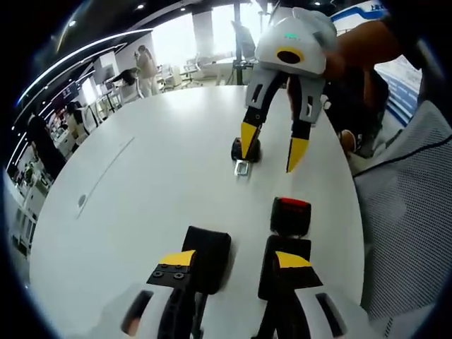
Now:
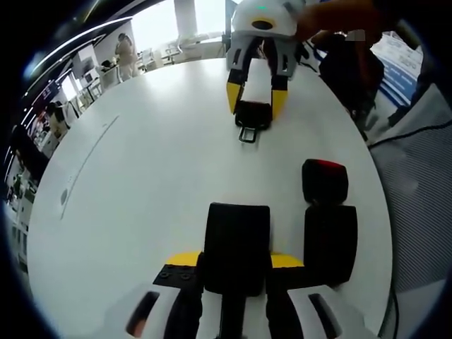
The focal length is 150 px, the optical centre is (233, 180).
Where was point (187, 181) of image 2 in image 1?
[182, 205]
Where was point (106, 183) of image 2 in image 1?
[120, 197]
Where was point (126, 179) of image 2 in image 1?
[137, 196]
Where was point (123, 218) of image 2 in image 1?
[132, 226]
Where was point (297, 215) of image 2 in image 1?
[261, 240]
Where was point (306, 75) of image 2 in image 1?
hidden
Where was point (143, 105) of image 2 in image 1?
[155, 131]
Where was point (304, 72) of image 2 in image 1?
hidden
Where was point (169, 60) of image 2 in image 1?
[187, 76]
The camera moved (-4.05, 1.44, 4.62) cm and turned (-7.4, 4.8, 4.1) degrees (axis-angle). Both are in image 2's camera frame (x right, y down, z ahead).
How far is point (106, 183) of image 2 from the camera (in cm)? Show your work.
In image 1: (120, 197)
Lens distortion: too large to triangulate
Depth ≈ 16.8 cm
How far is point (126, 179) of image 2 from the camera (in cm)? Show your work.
In image 1: (137, 196)
Lens distortion: too large to triangulate
Depth ≈ 17.0 cm
